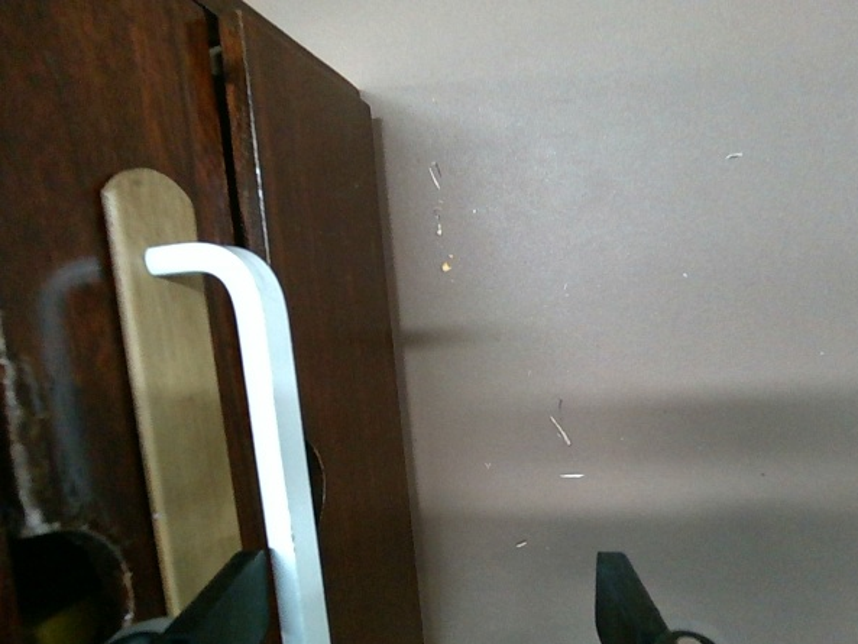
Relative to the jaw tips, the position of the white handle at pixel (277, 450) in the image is higher.
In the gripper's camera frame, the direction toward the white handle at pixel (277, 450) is up.
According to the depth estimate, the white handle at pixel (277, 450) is 139 mm from the camera.
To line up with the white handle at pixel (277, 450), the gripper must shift left.
